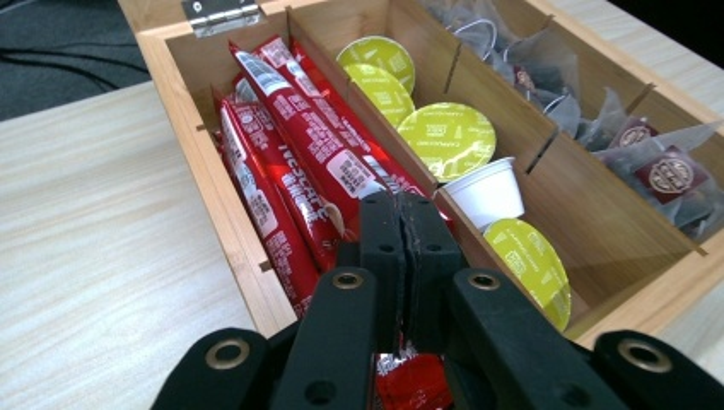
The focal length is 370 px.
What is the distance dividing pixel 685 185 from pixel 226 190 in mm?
192

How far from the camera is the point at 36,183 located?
0.222m

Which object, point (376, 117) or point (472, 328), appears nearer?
point (472, 328)

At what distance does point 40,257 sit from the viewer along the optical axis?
0.196 meters

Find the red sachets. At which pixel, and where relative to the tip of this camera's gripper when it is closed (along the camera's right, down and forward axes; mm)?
[294,146], offset (-38, -32, 40)

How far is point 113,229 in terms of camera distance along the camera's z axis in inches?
8.19

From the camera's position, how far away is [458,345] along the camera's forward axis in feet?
0.245

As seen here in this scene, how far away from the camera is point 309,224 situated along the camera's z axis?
137 mm

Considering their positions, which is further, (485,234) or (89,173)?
(89,173)

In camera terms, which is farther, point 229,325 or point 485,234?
point 229,325

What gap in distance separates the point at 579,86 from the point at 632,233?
0.100 metres

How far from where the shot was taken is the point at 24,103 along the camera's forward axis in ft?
3.729

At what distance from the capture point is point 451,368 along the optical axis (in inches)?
2.99

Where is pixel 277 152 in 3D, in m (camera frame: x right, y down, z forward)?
(-0.035, -0.022, 0.153)

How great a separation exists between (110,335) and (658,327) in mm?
225

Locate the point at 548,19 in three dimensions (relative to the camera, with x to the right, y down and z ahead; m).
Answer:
(0.110, -0.109, 0.217)

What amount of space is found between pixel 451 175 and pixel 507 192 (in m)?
0.028

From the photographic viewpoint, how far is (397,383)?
0.388ft
